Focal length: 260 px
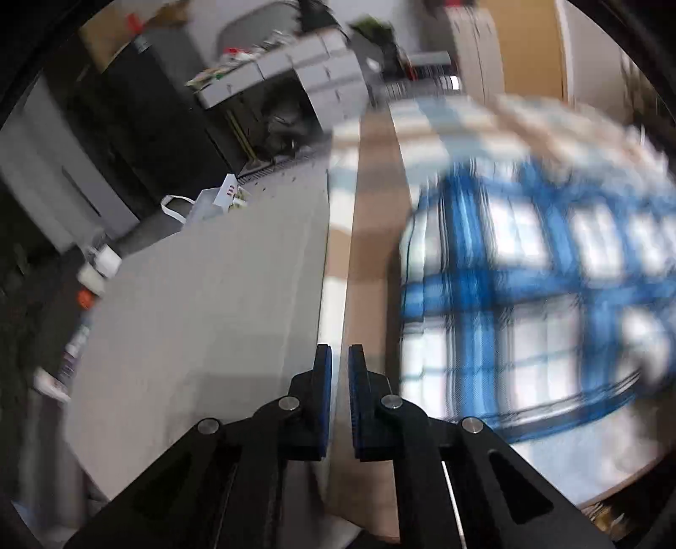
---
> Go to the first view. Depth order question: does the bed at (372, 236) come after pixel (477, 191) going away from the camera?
yes
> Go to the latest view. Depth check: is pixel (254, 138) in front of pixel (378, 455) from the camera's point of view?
no
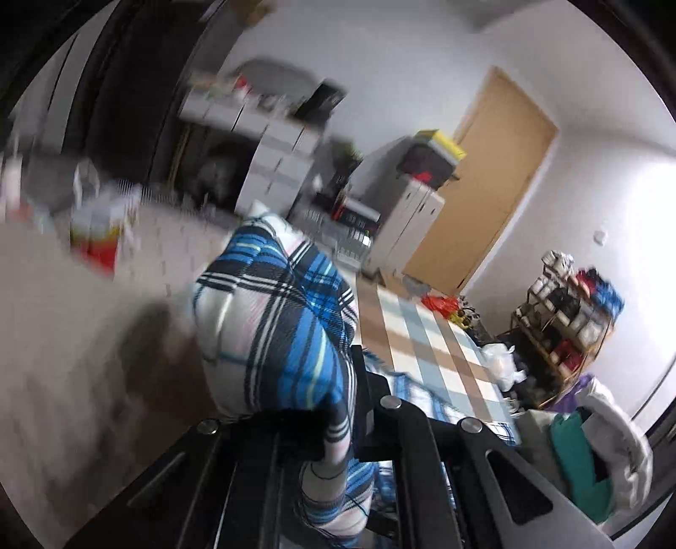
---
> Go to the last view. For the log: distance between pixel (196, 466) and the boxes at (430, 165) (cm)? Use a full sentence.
The actual distance between pixel (196, 466) and the boxes at (430, 165) is close to 169.3 cm.
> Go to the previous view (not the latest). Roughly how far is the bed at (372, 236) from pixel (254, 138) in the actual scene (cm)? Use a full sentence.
Measured in 3D, the distance from the bed at (372, 236) to pixel (254, 138) is 162.9 cm.
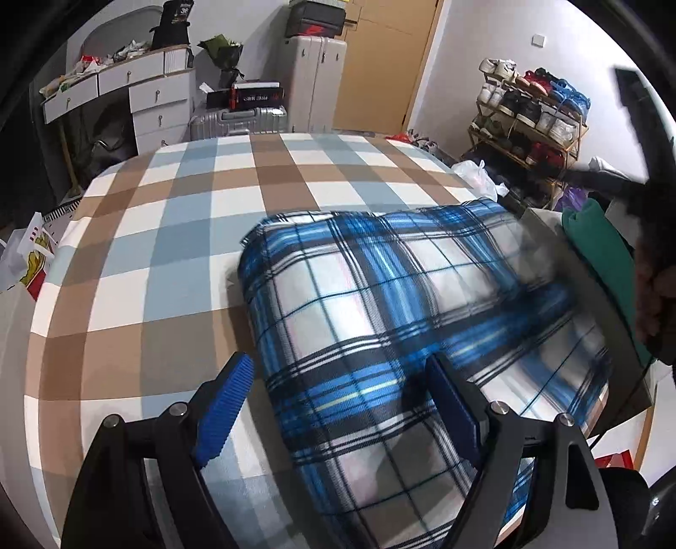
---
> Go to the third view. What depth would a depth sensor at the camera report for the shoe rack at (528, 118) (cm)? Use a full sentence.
Looking through the camera, the shoe rack at (528, 118) is about 81.0 cm away.
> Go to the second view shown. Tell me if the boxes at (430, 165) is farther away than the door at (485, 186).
no
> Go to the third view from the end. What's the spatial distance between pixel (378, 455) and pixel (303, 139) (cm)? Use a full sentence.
A string stretched from pixel (378, 455) to pixel (303, 139) would measure 165.5 cm.
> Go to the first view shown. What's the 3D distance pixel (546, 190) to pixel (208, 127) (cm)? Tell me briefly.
The distance separating pixel (546, 190) and pixel (208, 127) is roughly 168.0 cm.
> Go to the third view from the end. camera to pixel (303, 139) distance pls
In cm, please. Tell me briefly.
The depth of pixel (303, 139) is 139.7 cm.
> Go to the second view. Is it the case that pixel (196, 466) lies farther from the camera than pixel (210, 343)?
no
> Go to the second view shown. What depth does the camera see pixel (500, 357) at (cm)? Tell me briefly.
Pixel (500, 357) has a depth from the camera of 118.5 cm.
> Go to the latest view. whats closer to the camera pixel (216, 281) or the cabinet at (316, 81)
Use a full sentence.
Of the two, pixel (216, 281) and the cabinet at (316, 81), the one nearest the camera is pixel (216, 281).
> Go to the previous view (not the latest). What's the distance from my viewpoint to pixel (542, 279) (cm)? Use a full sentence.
Seen from the camera, pixel (542, 279) lies at a depth of 126.9 cm.
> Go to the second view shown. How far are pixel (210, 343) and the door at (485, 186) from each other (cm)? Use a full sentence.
Going straight from pixel (210, 343) to the door at (485, 186) covers 233.8 cm.
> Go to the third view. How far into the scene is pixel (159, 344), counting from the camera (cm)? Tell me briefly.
From the lens, pixel (159, 344) is about 15.9 cm away.
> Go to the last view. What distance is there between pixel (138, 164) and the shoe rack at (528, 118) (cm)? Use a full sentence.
Going straight from pixel (138, 164) to the shoe rack at (528, 118) covers 149.5 cm.
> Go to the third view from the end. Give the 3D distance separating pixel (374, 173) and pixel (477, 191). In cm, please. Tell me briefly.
The distance from pixel (374, 173) to pixel (477, 191) is 17.4 cm.
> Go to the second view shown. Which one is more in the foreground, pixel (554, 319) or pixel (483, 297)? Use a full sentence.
Between pixel (483, 297) and pixel (554, 319), the nearer to the camera turns out to be pixel (554, 319).
